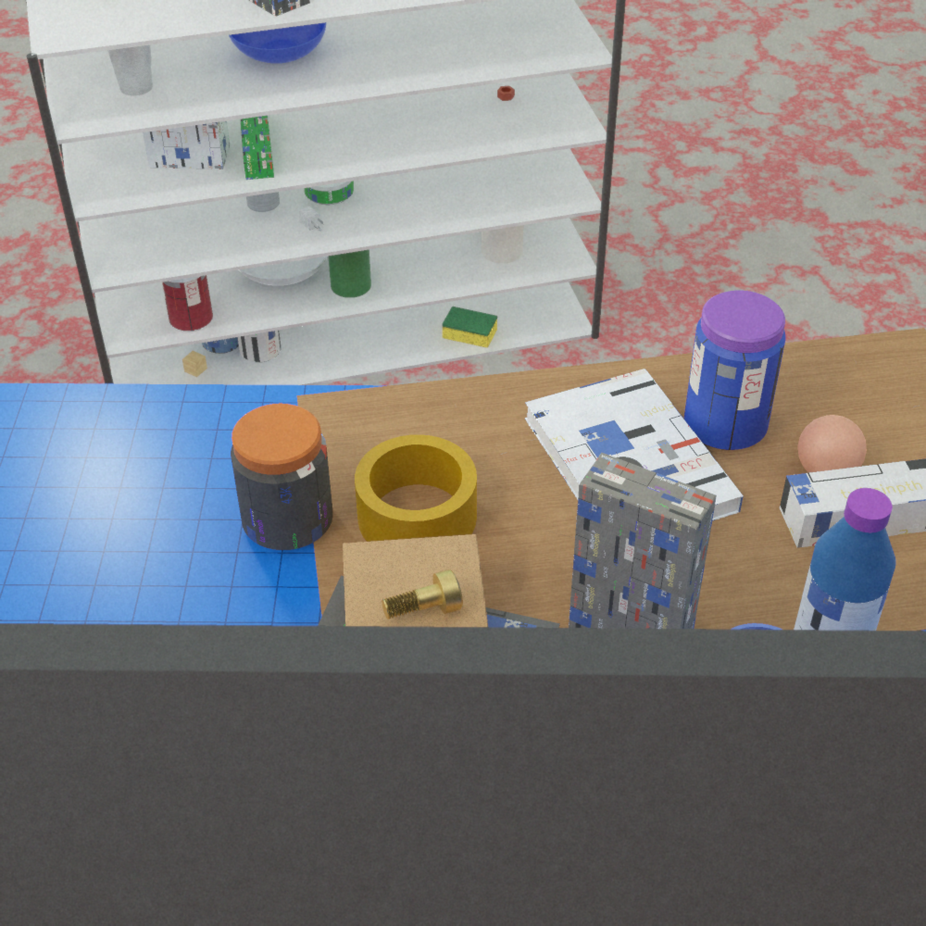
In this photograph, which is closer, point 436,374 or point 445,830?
point 445,830

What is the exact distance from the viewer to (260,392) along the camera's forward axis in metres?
1.319

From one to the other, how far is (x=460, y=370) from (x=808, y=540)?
4.660ft

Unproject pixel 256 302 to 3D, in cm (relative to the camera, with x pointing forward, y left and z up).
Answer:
(245.8, 35.5, 27.6)

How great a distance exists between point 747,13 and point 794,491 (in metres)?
2.607

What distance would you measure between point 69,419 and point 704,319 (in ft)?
1.873

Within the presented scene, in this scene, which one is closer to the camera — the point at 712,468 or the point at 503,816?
the point at 503,816

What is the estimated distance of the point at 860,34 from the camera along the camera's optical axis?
134.17 inches

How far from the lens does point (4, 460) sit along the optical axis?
125.7 cm

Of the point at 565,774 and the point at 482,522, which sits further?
the point at 482,522

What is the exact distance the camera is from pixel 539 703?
0.492 m

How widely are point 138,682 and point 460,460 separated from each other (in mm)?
709

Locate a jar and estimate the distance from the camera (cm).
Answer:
(281,476), 111.7 cm

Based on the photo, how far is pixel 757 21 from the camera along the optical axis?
3456mm

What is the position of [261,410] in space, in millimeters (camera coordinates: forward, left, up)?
(1147, 161, 42)

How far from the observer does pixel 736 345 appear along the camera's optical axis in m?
1.175

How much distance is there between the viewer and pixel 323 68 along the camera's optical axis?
87.26 inches

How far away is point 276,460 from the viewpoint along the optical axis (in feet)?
3.629
